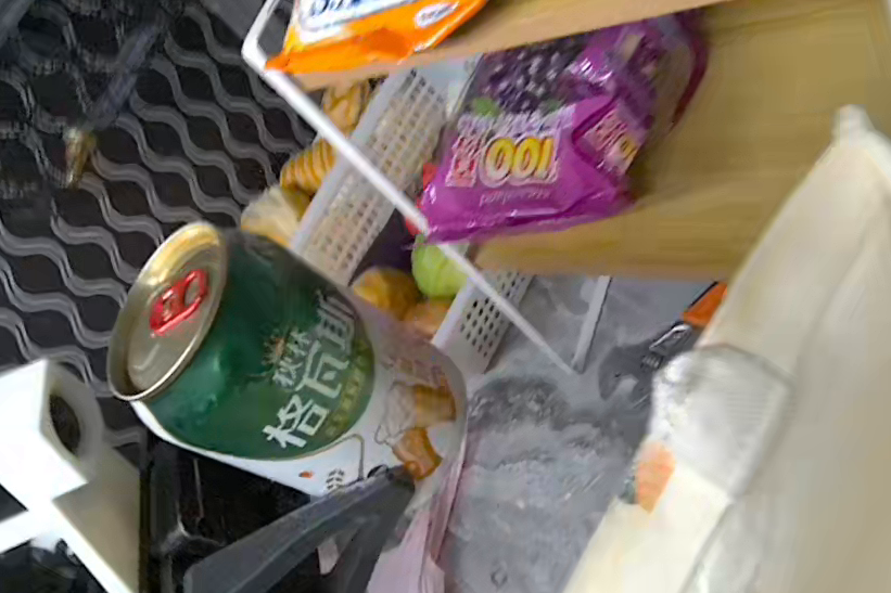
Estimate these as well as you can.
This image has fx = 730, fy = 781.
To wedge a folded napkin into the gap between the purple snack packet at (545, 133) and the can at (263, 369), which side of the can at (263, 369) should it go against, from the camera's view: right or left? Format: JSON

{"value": "right"}

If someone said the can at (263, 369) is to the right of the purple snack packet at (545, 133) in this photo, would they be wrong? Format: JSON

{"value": "yes"}

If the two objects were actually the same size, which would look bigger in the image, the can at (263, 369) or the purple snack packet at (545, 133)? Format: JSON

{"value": "the can"}

